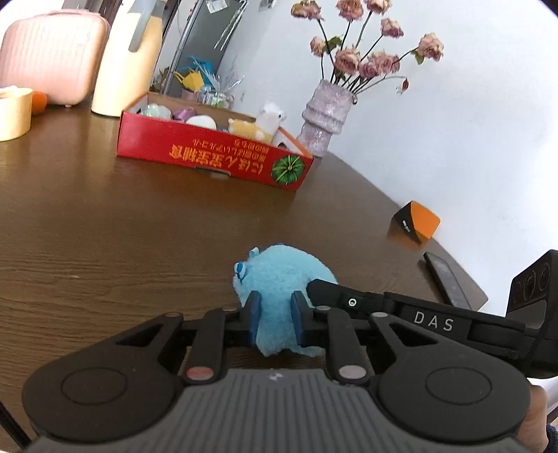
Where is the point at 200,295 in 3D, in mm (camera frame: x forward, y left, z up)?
(206, 64, -52)

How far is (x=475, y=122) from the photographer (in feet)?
1.720

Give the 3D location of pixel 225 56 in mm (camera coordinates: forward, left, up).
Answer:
(2465, 597, 2030)

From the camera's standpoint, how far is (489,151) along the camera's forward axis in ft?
1.633

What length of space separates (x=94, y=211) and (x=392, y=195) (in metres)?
0.795

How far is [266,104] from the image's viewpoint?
0.530m

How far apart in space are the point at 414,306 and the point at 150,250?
216mm

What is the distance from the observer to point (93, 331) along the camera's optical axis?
136 mm

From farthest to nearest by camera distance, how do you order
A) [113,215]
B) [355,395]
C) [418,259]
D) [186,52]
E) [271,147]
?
[186,52]
[418,259]
[271,147]
[113,215]
[355,395]

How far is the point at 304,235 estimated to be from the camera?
1.177ft

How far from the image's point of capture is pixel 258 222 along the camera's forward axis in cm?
33.8

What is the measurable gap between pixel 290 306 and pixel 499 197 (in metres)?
0.671

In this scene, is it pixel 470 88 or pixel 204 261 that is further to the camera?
pixel 470 88

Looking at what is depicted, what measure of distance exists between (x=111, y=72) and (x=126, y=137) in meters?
0.262

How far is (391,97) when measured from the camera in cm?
76.7

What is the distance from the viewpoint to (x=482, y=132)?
50.9 centimetres

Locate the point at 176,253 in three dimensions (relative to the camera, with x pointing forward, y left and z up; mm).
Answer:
(233, 95, -20)

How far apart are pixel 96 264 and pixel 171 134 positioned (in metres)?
0.234

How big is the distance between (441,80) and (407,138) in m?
0.237

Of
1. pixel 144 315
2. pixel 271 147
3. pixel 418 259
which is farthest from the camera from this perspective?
pixel 418 259

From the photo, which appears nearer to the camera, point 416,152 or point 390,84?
point 416,152

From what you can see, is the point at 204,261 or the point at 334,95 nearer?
the point at 204,261

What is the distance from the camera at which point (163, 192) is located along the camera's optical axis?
12.01 inches
